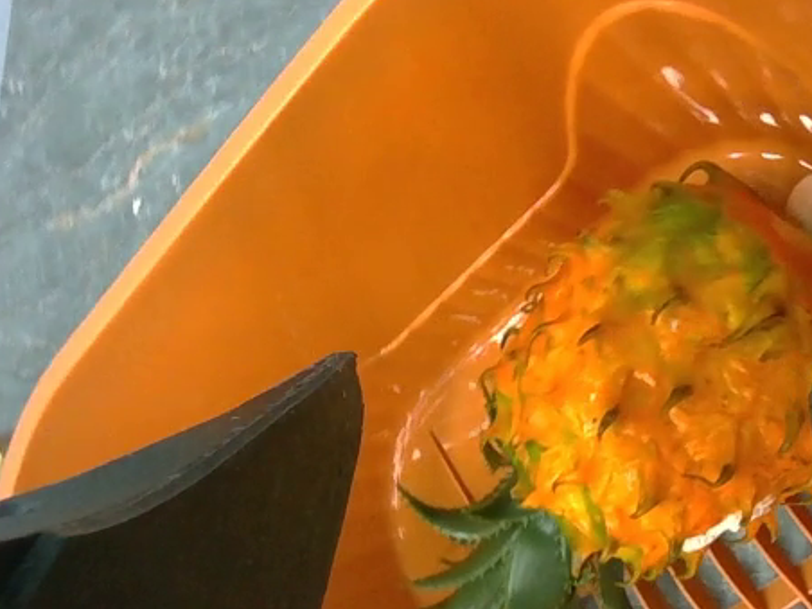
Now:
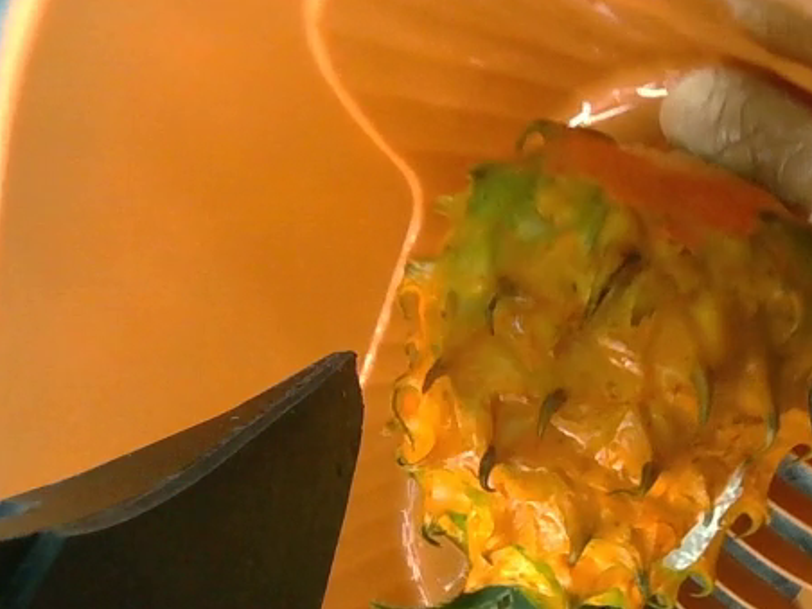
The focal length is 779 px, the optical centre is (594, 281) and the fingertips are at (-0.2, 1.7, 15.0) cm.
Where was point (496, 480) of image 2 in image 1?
[606, 433]
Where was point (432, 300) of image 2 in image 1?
[593, 274]
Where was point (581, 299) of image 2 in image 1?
[728, 325]
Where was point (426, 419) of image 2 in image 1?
[552, 364]
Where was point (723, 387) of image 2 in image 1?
[802, 430]
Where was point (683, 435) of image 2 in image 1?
[757, 453]
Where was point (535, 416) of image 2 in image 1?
[660, 398]
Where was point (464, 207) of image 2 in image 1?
[640, 210]
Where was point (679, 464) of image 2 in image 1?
[744, 473]
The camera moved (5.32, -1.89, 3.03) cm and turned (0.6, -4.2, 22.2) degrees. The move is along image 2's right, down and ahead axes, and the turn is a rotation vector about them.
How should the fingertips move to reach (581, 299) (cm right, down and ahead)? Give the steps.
Match in image 1: (728, 325)
Lens distortion: small
Corrected for the turn = (728, 325) rotated by (-0.6, 4.2, -22.2) degrees = (795, 268)
Disparity in x = 795 − 581 = 214 px
Pixels from centre = 795 − 594 = 201 px
Depth = (focal length × move right − pixels from centre × move ahead) ÷ disparity = (779 × 5.32 − 201 × 3.03) ÷ 214 = (4144.28 − 609.03) ÷ 214 = 3535.25 ÷ 214 = 16.5 cm
Right of the camera = (x − centre x) × depth ÷ focal length = (581 − 594) × 16.5 ÷ 779 = -0.3 cm
Down from the camera = (y − centre y) × depth ÷ focal length = (299 − 281) × 16.5 ÷ 779 = 0.4 cm
From the fingertips = (right, down, depth) − fingertips = (-0.3, 0.4, 16.5) − (-0.2, 1.7, 15.0) = (-0.1, -1.3, 1.5) cm
Between the fingers? no
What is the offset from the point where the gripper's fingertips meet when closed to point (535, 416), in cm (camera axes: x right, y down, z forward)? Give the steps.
Match in image 1: (660, 398)
Lens distortion: small
Corrected for the turn = (660, 398) rotated by (-0.6, 4.2, -22.2) degrees = (758, 362)
Disparity in x = 758 − 535 = 223 px
Pixels from centre = 758 − 594 = 164 px
Depth = (focal length × move right − pixels from centre × move ahead) ÷ disparity = (779 × 5.32 − 164 × 3.03) ÷ 223 = (4144.28 − 496.92) ÷ 223 = 3647.36 ÷ 223 = 16.4 cm
Right of the camera = (x − centre x) × depth ÷ focal length = (535 − 594) × 16.4 ÷ 779 = -1.2 cm
Down from the camera = (y − centre y) × depth ÷ focal length = (416 − 281) × 16.4 ÷ 779 = 2.8 cm
From the fingertips = (right, down, depth) − fingertips = (-1.2, 2.8, 16.4) − (-0.2, 1.7, 15.0) = (-1.0, 1.1, 1.4) cm
Between the fingers? maybe
